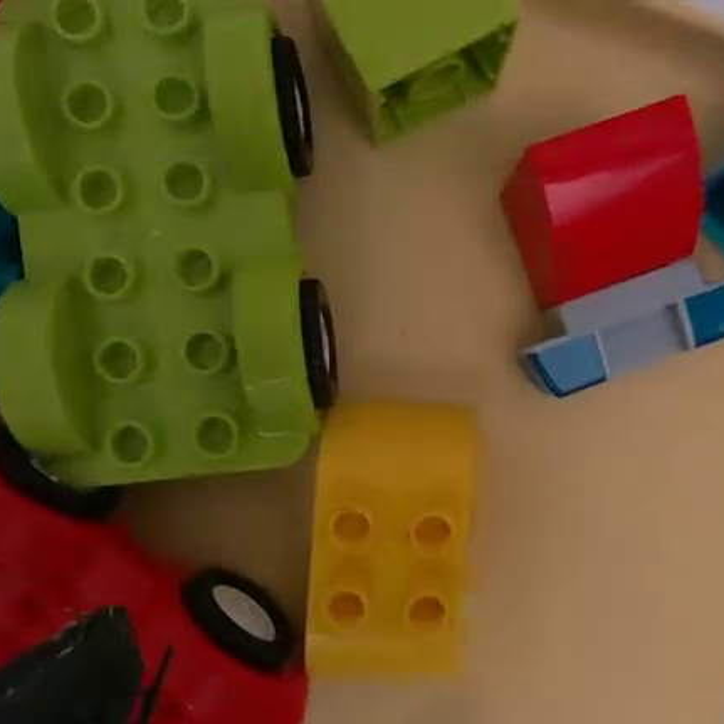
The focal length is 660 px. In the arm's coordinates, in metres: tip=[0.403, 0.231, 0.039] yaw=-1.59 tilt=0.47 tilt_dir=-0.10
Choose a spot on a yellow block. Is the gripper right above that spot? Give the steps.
Yellow block: pixel (390, 543)
Spot straight below the gripper: (432, 579)
Gap right in the image ≈ -0.008 m
Gap up in the image ≈ 0.007 m
Image right, in the arm's axes = (cos(yaw), sin(yaw)) = (cos(-1.59), sin(-1.59)) = (-0.019, -1.000)
Image up, in the arm's axes = (-sin(yaw), cos(yaw)) = (1.000, -0.019)
Move = gap right * image right + gap up * image up = -0.008 * (-0.019, -1.000) + 0.007 * (1.000, -0.019) = (0.007, 0.008) m
New position = tip + move = (0.403, 0.231) + (0.007, 0.008) = (0.410, 0.239) m
Distance to move = sqrt(0.007^2 + 0.008^2) = 0.011 m
Lined up (within 0.02 m)? 0.011 < 0.02, so yes
